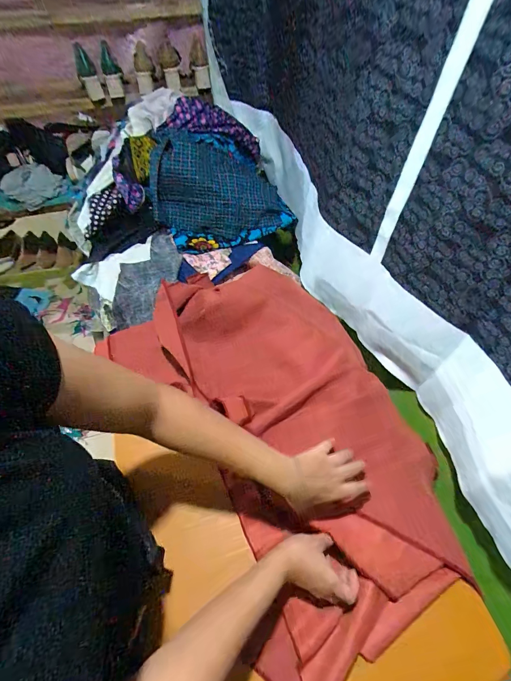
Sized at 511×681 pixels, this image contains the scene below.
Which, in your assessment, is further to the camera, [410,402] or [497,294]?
[410,402]

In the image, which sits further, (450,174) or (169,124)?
(169,124)

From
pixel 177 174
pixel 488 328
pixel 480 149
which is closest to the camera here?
pixel 480 149

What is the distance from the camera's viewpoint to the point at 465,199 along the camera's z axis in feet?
1.52

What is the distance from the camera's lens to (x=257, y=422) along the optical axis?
572mm

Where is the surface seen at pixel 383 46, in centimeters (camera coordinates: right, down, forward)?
(19.7, -45.2, 49.1)

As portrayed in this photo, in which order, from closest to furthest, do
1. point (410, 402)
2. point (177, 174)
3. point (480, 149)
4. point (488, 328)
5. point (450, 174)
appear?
point (480, 149) → point (450, 174) → point (488, 328) → point (410, 402) → point (177, 174)

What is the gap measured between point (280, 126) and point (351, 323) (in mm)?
809

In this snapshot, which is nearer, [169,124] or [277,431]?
[277,431]

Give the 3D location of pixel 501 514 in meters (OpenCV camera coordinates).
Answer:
(0.433, 0.306, 0.563)

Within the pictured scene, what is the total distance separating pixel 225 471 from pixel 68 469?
0.801ft

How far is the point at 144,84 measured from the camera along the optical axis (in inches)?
46.98

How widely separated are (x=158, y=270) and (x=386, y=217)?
2.119 ft

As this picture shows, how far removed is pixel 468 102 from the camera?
41.7 cm

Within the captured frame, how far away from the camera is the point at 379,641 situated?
0.44 meters

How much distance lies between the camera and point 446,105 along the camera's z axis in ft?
1.48

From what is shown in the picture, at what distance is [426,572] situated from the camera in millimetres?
463

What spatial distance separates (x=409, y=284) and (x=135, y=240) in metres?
0.82

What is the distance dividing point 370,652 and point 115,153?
1.26 metres

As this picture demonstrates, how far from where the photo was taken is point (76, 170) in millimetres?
1226

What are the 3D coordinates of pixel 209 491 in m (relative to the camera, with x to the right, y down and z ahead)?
(-0.077, 0.254, 0.537)

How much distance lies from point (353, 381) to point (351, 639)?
372 millimetres

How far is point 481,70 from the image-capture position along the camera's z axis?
39.1cm
